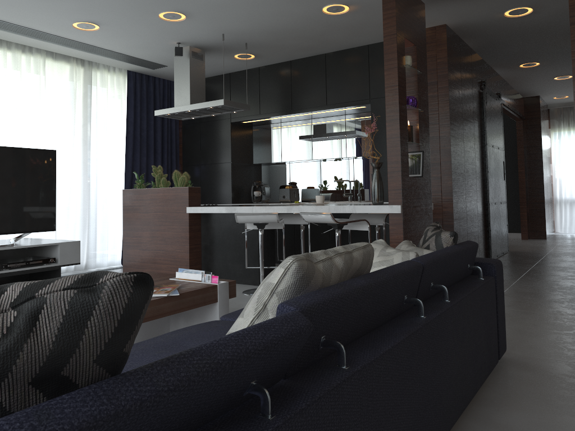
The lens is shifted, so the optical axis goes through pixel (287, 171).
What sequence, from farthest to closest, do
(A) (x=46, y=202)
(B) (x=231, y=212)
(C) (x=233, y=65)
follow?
1. (C) (x=233, y=65)
2. (B) (x=231, y=212)
3. (A) (x=46, y=202)

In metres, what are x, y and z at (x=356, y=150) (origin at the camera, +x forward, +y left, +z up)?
(6.20, -0.86, 0.26)

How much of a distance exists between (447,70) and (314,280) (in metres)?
4.26

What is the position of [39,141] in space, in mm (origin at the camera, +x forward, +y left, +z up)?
(5524, 2761, 329)

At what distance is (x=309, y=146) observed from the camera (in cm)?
658

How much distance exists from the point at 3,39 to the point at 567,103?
951cm

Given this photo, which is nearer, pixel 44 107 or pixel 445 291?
pixel 445 291

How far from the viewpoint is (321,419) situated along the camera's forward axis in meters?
0.99

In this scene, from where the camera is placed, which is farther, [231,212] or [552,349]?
[231,212]

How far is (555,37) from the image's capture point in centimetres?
554

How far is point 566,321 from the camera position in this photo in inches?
125

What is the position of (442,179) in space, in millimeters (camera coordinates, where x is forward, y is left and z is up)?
(4978, -1553, -86)

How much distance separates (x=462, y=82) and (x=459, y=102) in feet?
0.99

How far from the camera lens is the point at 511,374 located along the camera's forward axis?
229 centimetres

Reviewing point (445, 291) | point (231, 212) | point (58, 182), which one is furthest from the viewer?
point (58, 182)

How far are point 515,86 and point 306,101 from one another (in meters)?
4.04

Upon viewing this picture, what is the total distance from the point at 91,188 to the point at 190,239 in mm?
1867

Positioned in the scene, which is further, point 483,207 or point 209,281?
point 483,207

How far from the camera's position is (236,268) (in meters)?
4.87

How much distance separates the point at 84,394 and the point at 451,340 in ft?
4.69

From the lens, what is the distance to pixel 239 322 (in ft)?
4.20

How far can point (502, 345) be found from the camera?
2.44 metres

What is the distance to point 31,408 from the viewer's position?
57 cm
